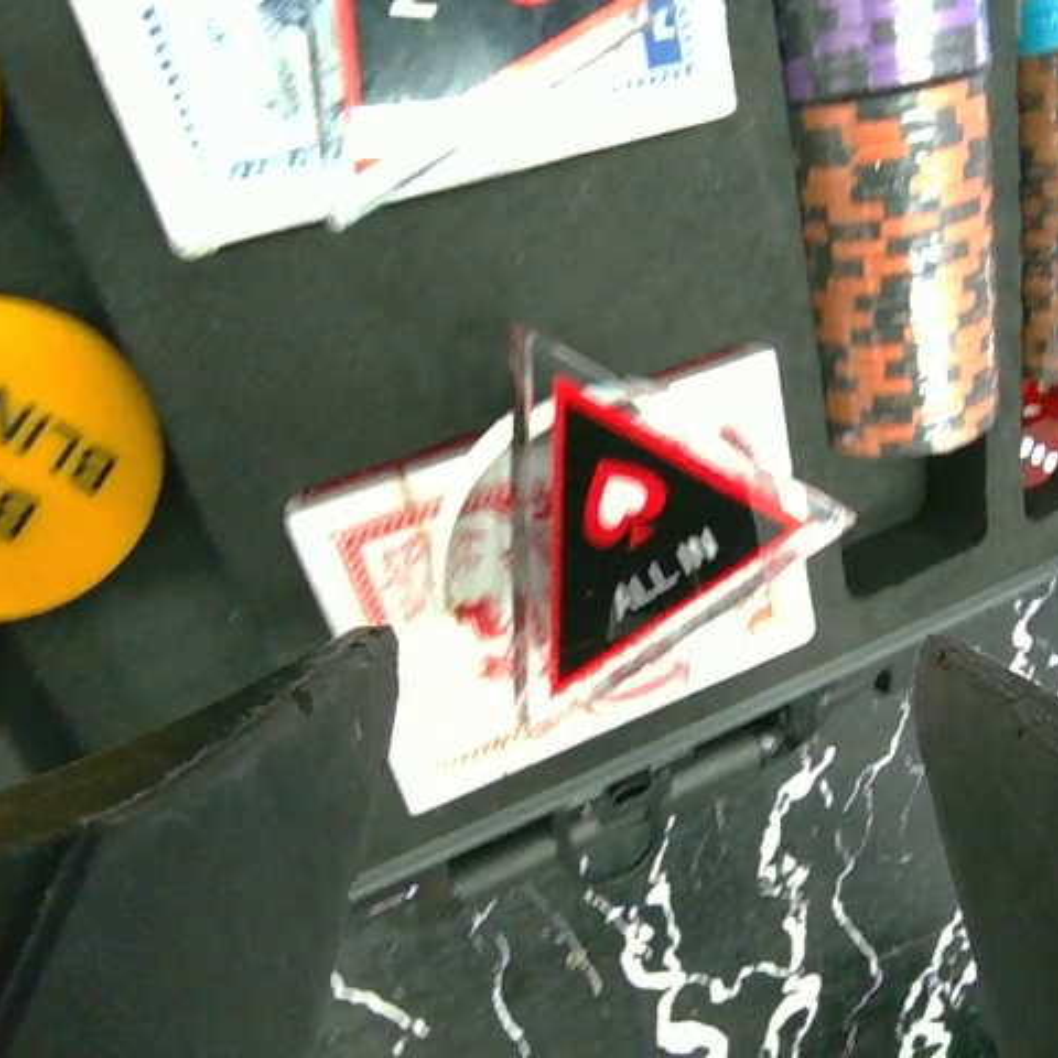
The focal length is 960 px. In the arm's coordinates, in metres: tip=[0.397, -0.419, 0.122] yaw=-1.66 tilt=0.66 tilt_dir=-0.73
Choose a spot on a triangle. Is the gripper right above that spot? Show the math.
Triangle: at (666, 523)
Where the gripper would land: (612, 611)
Gap right in the picture ≈ 0.010 m
Gap up in the picture ≈ 0.015 m
Picture right, in the arm's axes = (cos(yaw), sin(yaw)) = (cos(-1.66), sin(-1.66)) = (-0.089, -0.996)
Picture up, in the arm's axes = (-sin(yaw), cos(yaw)) = (0.996, -0.089)
Move = gap right · picture right + gap up · picture up = 0.010 · (-0.089, -0.996) + 0.015 · (0.996, -0.089) = (0.014, -0.011) m
Goal = tip + move = (0.397, -0.419) + (0.014, -0.011) = (0.411, -0.430) m
Distance to move = √(0.014² + (-0.011)²) = 0.018 m
Lined up (within 0.02 m)? 0.018 < 0.02, so yes
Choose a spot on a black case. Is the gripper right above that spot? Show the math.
Black case: at (309, 342)
Where the gripper would land: (612, 611)
Gap right in the picture ≈ -0.041 m
Gap up in the picture ≈ 0.046 m
Picture right, in the arm's axes = (cos(yaw), sin(yaw)) = (cos(-1.66), sin(-1.66)) = (-0.089, -0.996)
Picture up, in the arm's axes = (-sin(yaw), cos(yaw)) = (0.996, -0.089)
Move = gap right · picture right + gap up · picture up = -0.041 · (-0.089, -0.996) + 0.046 · (0.996, -0.089) = (0.049, 0.037) m
Goal = tip + move = (0.397, -0.419) + (0.049, 0.037) = (0.446, -0.382) m
Distance to move = √(0.049² + 0.037²) = 0.061 m
Lined up (within 0.02 m)? 0.061 ≥ 0.02, so no
